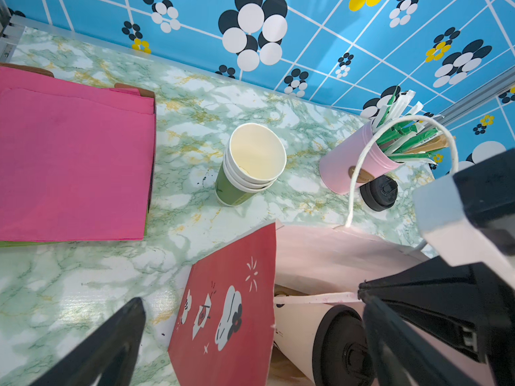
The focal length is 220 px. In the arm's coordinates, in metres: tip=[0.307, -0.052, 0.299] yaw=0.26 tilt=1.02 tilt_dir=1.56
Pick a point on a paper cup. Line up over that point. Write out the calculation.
Paper cup: at (255, 150)
Spot straight below the gripper: (169, 311)
Gap right in the picture ~ 0.082 m
Gap up in the picture ~ 0.209 m
Picture right, in the arm's axes = (cos(yaw), sin(yaw)) = (cos(0.26), sin(0.26)) = (0.966, 0.257)
Picture up, in the arm's axes = (-sin(yaw), cos(yaw)) = (-0.257, 0.966)
Move = gap right * picture right + gap up * picture up = 0.082 * (0.966, 0.257) + 0.209 * (-0.257, 0.966) = (0.025, 0.223) m
Goal = tip + move = (0.307, -0.052) + (0.025, 0.223) = (0.332, 0.171) m
Length of the move = sqrt(0.025**2 + 0.223**2) = 0.224 m
Lined up before moving (within 0.02 m)? 0.224 >= 0.02, so no
